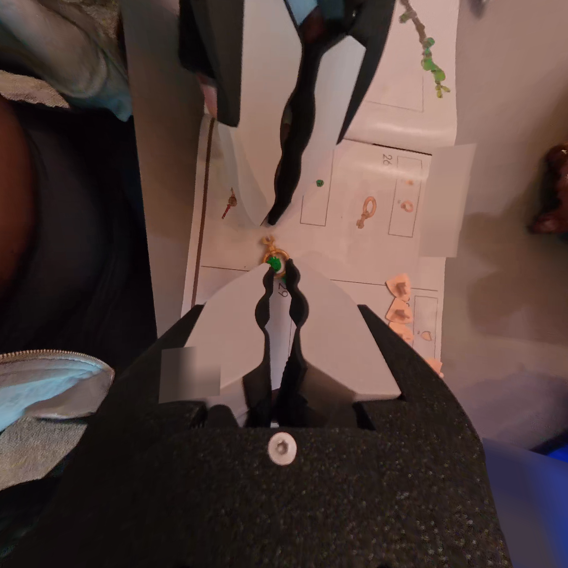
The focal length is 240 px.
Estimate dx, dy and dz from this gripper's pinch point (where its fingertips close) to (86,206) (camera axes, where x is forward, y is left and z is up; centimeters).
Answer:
(7.8, 18.2, 6.1)

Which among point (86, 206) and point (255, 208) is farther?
point (86, 206)

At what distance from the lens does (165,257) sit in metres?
0.15

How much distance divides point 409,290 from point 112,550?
0.18 m

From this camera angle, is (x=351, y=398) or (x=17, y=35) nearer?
(x=351, y=398)

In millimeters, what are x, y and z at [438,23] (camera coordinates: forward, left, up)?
(181, -118, 198)

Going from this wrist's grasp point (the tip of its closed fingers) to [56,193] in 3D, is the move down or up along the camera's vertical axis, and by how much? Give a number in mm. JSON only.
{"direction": "up", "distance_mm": 65}

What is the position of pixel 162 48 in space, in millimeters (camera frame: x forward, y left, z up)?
(154, 78, 152)

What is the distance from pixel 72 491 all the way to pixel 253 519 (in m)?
0.04

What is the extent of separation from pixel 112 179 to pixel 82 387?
221 millimetres

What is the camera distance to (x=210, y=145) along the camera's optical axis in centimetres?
15.5

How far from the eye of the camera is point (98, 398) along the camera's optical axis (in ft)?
0.90

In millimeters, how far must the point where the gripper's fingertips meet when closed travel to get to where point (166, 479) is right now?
111

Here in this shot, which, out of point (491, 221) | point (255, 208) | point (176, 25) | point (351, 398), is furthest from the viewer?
point (491, 221)

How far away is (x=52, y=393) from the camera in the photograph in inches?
7.95

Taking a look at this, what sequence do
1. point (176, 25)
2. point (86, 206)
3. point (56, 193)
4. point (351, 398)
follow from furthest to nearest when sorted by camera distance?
point (86, 206) → point (56, 193) → point (176, 25) → point (351, 398)

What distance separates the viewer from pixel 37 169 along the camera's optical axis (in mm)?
191

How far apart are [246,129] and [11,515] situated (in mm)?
289

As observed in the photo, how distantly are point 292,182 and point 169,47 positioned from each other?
12.8 cm

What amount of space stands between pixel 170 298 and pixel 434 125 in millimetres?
222

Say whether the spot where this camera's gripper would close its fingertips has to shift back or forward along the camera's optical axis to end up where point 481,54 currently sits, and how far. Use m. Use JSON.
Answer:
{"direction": "forward", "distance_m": 0.041}

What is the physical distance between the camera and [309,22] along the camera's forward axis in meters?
0.11

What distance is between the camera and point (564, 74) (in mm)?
194

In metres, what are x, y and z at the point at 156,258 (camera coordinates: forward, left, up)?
(0.147, 0.078, 0.016)

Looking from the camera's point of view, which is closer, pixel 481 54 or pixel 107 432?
pixel 107 432

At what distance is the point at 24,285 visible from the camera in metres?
0.18

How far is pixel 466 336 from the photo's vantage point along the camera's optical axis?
170 millimetres
